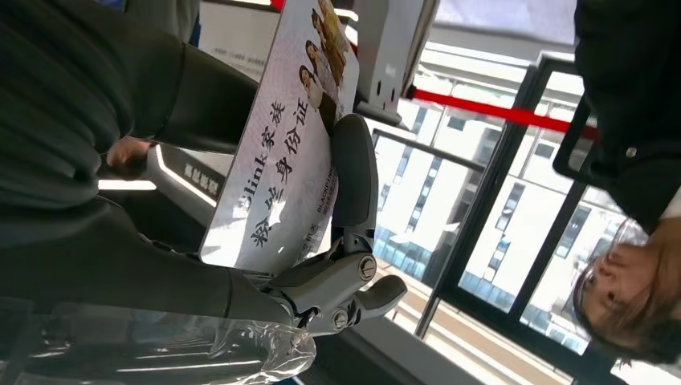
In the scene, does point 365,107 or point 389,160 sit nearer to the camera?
point 365,107

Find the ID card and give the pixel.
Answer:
[277, 153]

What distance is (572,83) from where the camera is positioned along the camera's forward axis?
3.349 meters

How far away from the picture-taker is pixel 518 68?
11.695ft

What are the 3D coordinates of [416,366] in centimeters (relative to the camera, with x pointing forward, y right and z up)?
(304.5, 68.0, -150.7)

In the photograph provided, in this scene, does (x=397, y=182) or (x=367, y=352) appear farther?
(x=397, y=182)

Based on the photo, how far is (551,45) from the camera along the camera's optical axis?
3150 millimetres

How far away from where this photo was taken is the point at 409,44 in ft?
4.375

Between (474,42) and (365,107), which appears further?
(474,42)

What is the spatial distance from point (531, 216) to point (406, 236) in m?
1.410

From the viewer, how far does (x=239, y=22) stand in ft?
13.536

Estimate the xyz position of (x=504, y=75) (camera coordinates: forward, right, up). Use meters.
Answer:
(3.649, 1.754, 1.290)

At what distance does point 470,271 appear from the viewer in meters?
3.719

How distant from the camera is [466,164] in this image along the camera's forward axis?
389.0 cm

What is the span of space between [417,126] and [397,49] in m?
3.041

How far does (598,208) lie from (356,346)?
2.555 meters

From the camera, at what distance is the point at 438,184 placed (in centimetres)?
406.0

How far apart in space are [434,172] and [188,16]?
2965mm
